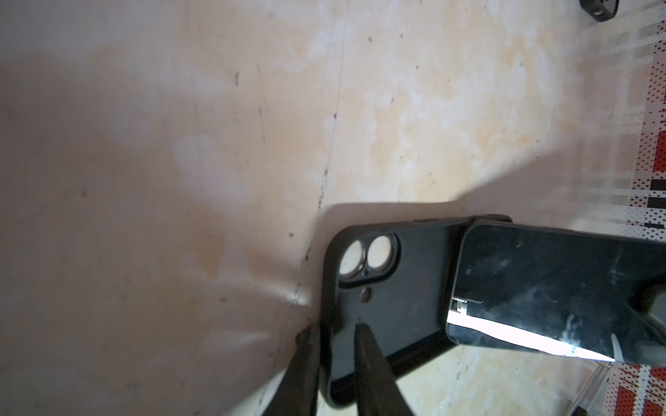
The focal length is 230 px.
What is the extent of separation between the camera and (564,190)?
0.769 ft

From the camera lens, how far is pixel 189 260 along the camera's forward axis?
0.072 meters

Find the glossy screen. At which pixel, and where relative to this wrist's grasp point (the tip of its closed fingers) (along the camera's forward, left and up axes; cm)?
(558, 288), offset (2.2, -11.1, 1.2)

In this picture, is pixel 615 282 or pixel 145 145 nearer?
pixel 145 145

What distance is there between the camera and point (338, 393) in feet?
0.324

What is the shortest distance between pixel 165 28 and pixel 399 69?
87mm

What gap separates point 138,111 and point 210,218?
0.106 ft

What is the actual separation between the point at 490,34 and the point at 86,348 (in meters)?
0.219

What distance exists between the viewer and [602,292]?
0.366 feet

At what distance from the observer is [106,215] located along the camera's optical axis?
0.200 feet

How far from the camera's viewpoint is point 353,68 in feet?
0.309

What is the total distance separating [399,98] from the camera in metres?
0.108

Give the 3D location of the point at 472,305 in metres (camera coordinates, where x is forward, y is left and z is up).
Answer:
(0.131, -0.075, -0.052)

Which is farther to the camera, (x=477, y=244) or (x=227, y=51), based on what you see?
(x=477, y=244)

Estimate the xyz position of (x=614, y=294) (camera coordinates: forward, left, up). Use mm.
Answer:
(110, -131, -39)

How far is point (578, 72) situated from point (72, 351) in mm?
369

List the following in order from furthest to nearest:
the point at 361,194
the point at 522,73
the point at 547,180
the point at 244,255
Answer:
the point at 547,180, the point at 522,73, the point at 361,194, the point at 244,255

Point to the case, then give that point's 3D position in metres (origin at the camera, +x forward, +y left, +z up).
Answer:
[396, 288], at (0.116, -0.029, -0.038)

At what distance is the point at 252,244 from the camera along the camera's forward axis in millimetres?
81
